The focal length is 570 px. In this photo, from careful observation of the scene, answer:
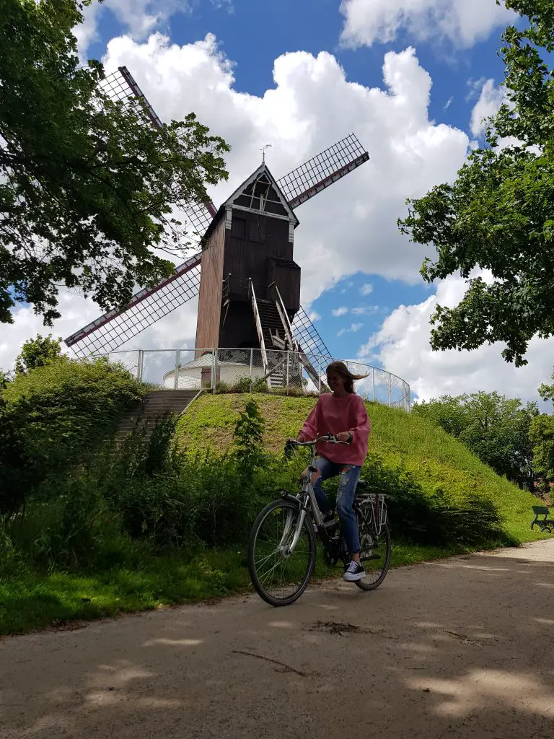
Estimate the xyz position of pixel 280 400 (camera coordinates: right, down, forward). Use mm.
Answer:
(125, 1180, 21750)

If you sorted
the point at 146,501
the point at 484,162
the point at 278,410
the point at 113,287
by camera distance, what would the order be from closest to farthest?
the point at 146,501
the point at 113,287
the point at 484,162
the point at 278,410

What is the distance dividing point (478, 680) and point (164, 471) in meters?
5.37

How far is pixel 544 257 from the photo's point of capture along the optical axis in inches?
513

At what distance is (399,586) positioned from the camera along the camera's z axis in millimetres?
5723

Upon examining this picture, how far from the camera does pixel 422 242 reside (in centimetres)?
1727

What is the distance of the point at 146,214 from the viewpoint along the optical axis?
12617mm

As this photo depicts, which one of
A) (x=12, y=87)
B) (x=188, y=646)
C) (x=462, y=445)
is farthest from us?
(x=462, y=445)

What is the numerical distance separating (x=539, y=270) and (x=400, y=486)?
23.7 feet

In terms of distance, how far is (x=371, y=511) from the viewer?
5.60 metres

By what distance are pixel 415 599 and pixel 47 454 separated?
4044mm

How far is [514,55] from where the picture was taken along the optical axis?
1562cm

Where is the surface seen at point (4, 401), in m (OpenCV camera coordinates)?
(-3.37, 0.40, 7.00)

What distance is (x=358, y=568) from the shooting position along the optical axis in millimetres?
5070

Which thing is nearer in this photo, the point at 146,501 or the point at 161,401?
the point at 146,501

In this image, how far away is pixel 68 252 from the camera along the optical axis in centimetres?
1293

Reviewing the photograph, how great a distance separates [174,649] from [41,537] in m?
2.51

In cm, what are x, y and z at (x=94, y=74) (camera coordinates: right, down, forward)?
(-355, -572, 1096)

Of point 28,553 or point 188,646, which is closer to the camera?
point 188,646

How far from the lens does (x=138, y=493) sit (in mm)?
6637

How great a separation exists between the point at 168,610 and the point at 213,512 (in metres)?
2.21

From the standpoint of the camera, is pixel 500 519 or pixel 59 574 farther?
pixel 500 519

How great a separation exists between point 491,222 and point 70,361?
1705 centimetres
